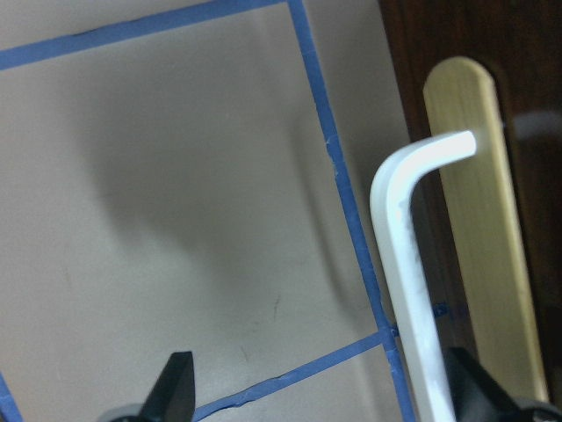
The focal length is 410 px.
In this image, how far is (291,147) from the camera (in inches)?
10.47

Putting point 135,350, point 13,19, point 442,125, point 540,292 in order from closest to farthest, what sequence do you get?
point 540,292
point 442,125
point 13,19
point 135,350

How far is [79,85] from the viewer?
0.232m

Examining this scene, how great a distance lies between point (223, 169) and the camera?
0.257 meters

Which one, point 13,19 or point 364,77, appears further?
point 364,77

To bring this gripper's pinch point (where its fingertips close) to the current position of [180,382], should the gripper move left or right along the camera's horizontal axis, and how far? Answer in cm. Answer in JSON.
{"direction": "left", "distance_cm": 4.5}

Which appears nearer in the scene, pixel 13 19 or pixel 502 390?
pixel 502 390

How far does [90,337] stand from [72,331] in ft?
0.036

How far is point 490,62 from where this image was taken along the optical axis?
157mm

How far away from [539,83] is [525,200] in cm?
4.4

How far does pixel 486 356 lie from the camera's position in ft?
0.657

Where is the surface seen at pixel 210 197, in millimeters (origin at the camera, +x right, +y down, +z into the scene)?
(-46, -10, 257)

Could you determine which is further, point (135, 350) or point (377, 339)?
point (377, 339)

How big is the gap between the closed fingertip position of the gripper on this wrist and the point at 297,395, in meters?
0.145

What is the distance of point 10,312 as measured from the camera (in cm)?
23.7

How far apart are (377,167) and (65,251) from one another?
205 millimetres

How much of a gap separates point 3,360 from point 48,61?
176 mm

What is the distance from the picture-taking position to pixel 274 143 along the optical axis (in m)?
0.263

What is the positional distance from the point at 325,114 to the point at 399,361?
18.9 cm

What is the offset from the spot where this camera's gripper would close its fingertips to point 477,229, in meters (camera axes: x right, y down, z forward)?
(0.074, -0.050, 0.021)

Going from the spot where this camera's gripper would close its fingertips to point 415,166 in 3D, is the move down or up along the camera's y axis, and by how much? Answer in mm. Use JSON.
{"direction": "up", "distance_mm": 76}

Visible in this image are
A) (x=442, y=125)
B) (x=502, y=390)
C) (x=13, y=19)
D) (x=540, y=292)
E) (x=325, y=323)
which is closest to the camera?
(x=502, y=390)

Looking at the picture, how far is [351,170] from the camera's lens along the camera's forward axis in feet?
0.911

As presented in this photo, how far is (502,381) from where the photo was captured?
0.193m

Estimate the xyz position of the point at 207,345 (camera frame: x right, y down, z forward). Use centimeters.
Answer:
(-5.0, 8.7, 26.7)

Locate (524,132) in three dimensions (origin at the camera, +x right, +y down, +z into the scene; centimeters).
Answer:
(9.0, -3.0, 15.1)

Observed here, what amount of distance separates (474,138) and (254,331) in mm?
182
